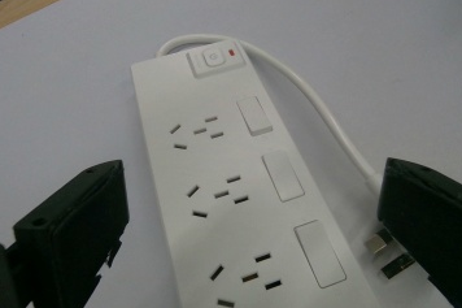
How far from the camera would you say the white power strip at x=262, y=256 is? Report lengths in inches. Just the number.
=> 5.4
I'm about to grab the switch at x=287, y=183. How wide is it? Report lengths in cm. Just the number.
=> 1.4
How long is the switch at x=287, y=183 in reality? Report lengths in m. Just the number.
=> 0.028
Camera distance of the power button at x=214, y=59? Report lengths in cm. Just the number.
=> 20.4
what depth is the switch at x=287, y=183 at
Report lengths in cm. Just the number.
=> 15.5
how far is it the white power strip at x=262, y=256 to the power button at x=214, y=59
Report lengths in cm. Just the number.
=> 13.9
